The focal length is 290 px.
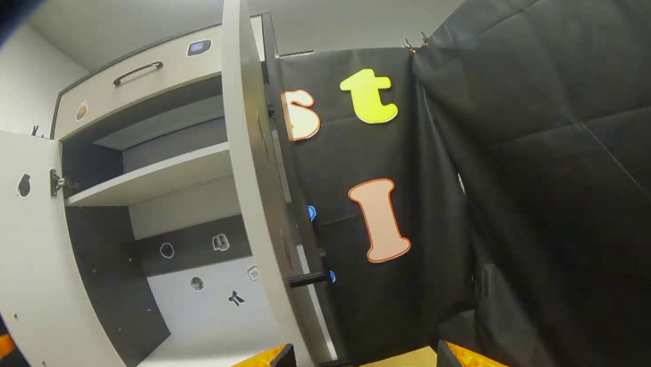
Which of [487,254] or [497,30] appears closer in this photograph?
[497,30]

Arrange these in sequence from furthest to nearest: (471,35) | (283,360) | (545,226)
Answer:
(471,35) > (545,226) > (283,360)

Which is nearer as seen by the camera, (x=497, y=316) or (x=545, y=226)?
(x=545, y=226)

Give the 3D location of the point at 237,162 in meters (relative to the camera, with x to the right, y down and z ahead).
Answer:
(-0.058, -0.017, 0.182)

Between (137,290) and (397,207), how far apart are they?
872 millimetres

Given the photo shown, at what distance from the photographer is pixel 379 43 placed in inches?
44.64

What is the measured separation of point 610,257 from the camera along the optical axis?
1.263 feet

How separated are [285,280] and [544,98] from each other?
730 mm

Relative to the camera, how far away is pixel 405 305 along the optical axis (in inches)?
36.22

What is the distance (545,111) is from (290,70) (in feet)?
2.901

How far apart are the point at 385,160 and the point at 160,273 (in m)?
0.831

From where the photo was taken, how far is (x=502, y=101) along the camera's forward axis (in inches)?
26.63

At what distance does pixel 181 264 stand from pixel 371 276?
2.023ft

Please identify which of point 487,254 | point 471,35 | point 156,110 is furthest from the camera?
point 487,254

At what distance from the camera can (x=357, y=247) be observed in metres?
0.938

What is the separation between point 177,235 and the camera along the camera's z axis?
0.666 m

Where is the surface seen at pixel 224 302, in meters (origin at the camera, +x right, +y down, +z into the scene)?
(-0.274, 0.337, 0.656)

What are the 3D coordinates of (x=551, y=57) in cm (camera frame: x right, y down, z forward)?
(51.6, -38.5, 47.5)

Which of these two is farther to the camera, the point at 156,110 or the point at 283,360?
the point at 156,110

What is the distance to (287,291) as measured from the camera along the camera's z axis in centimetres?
17.9

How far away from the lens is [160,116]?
20.54 inches

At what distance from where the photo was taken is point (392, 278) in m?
0.932

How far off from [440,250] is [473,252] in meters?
0.131
